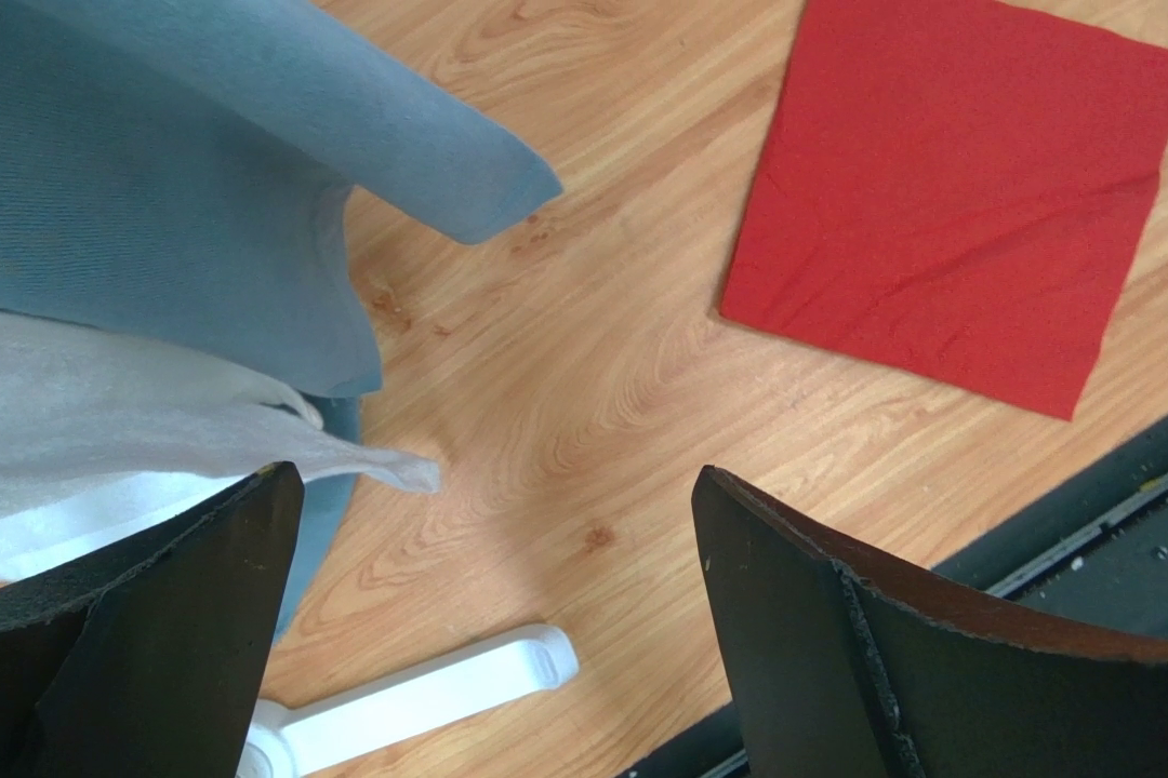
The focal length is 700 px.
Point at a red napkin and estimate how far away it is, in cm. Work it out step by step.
Location: (953, 196)
Edge pixels: (770, 131), (1138, 240)
Apparent size = √((1138 - 770)² + (240 - 131)²) = 384 px
Physical size ≈ 20.3 cm
Distance from the camera = focal length · physical size / apparent size = 700 · 20.3 / 384 = 37.0 cm
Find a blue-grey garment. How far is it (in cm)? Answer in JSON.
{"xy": [83, 163], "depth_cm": 12.3}
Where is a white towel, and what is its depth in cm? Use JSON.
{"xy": [11, 436], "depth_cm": 12.7}
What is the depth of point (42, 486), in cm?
11.8
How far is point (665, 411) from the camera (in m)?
0.381
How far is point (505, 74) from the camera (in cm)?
37.8
